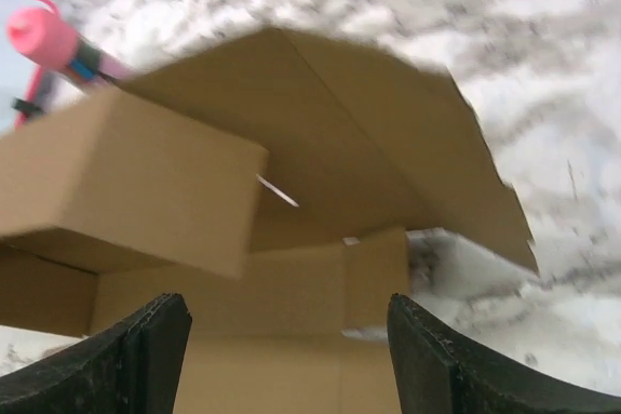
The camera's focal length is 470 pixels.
Would the pink bottle at (x=45, y=40) have to move rightward in the picture to reach its centre?
Answer:
Yes
Would rotating the camera to the right push the paper box at (x=112, y=208) further from the centre of view?
Answer:
Yes
Stitching this image onto the right end of a panorama, would the pink bottle at (x=45, y=40) sit nearer the stitch line than the far edge?
Answer:
Yes
